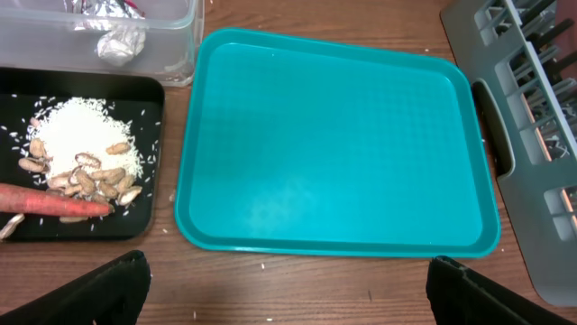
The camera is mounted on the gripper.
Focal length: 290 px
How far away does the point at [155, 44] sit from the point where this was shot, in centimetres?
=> 31.3 cm
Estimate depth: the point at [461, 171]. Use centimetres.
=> 41.6 cm
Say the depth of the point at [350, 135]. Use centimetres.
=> 40.4 cm
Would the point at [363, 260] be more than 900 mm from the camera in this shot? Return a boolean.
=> false
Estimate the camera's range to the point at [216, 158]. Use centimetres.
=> 36.0 cm
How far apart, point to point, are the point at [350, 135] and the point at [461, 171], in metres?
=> 0.170 m
